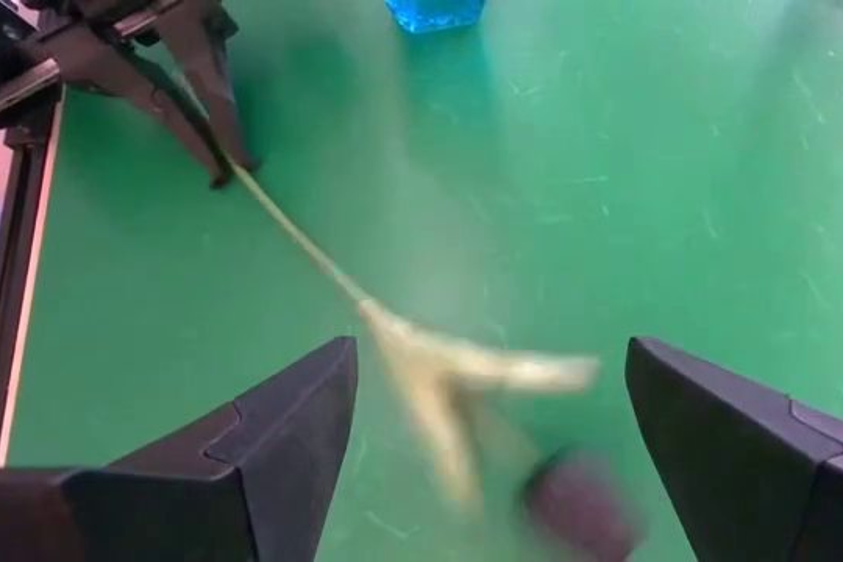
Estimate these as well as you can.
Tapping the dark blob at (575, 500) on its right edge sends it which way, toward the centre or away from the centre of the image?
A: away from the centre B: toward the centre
B
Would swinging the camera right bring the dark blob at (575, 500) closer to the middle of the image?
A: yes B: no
A
